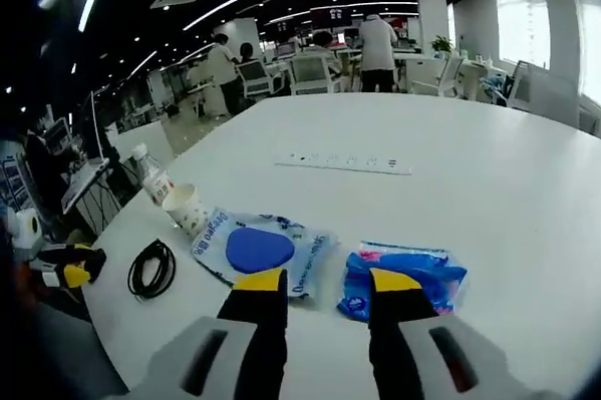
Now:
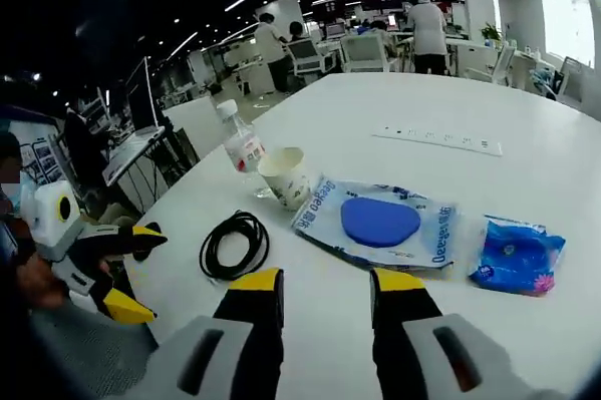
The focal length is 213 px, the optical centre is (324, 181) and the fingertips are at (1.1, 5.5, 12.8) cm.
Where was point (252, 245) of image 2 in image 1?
[163, 269]
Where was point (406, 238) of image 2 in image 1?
[277, 266]
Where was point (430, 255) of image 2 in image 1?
[293, 284]
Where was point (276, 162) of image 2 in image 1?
[176, 197]
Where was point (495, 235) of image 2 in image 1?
[355, 267]
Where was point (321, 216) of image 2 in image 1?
[213, 244]
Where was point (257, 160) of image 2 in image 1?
[165, 195]
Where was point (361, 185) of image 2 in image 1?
[248, 216]
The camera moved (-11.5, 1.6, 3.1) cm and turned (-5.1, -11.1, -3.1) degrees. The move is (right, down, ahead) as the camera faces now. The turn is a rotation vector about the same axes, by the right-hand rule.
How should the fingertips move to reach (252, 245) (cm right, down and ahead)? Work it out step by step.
In image 1: (163, 269)
Lens distortion: too large to triangulate
Depth ≈ 27.3 cm
Right of the camera ≈ -9.9 cm
Down from the camera ≈ 8.9 cm
Offset = (right, down, depth) - fingertips = (-9.9, 8.9, 27.3) - (1.1, 5.5, 12.8) = (-11.0, 3.4, 14.5) cm
Is that point where the fingertips would close? no
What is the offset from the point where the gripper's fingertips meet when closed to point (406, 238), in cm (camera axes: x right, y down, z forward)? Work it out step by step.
In image 1: (277, 266)
Lens distortion: too large to triangulate
Depth ≈ 23.7 cm
Right of the camera ≈ 10.0 cm
Down from the camera ≈ 6.9 cm
Offset = (right, down, depth) - fingertips = (10.0, 6.9, 23.7) - (1.1, 5.5, 12.8) = (8.9, 1.4, 10.9) cm
Is that point where the fingertips would close? no
